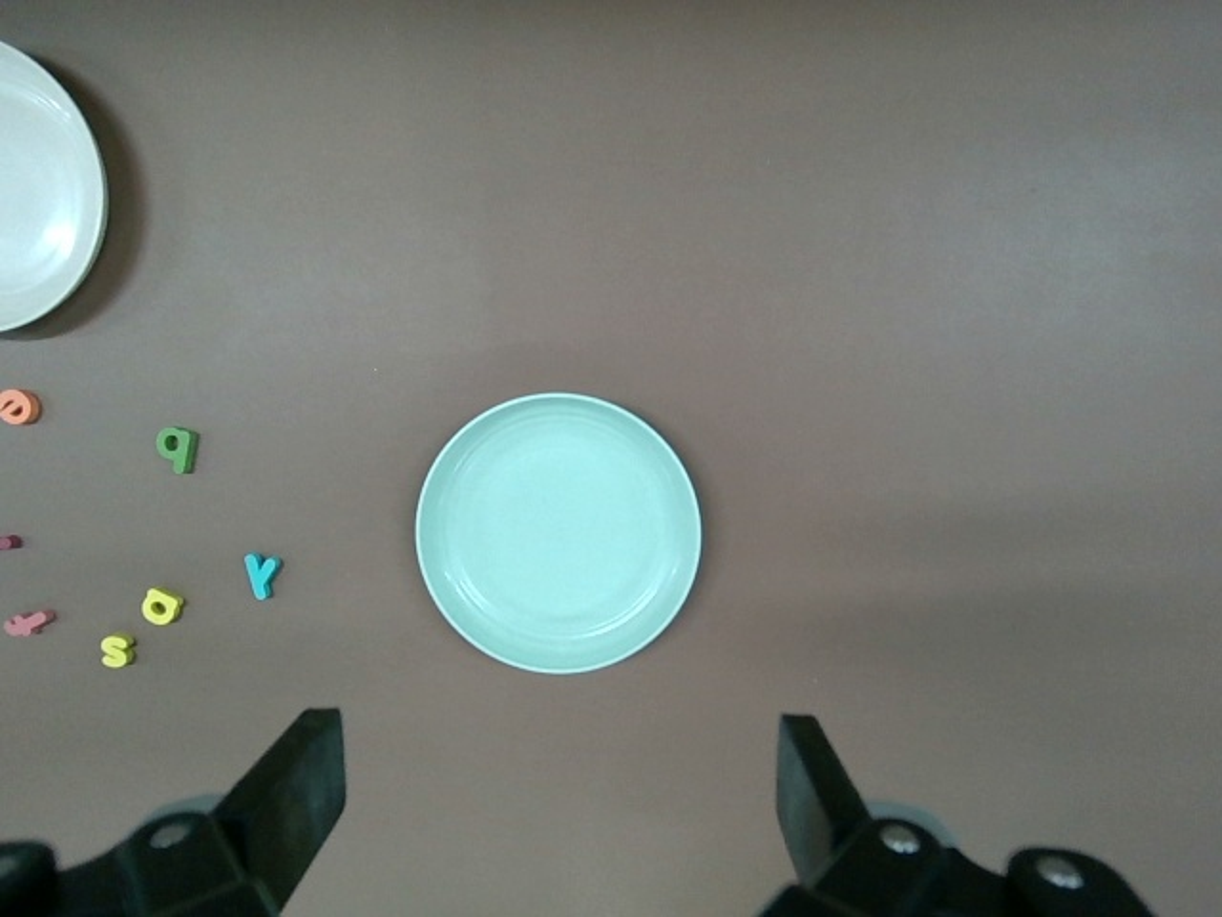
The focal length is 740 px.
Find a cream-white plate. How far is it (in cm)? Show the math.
Pixel: (52, 176)
Edges: (53, 79), (53, 308)
Size in the image = 308 - 79 = 229 px
True size: about 15.2 cm
Distance from the camera = focal length * true size / size in the image = 740 * 15.2 / 229 = 49.1 cm
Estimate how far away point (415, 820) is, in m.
0.573
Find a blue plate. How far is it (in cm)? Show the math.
Pixel: (558, 514)
Edges: (417, 533), (699, 533)
Size in the image = 699 - 417 = 282 px
True size: about 19.8 cm
Distance from the camera = focal length * true size / size in the image = 740 * 19.8 / 282 = 52.0 cm
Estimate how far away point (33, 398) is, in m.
0.539
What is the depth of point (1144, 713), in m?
0.540
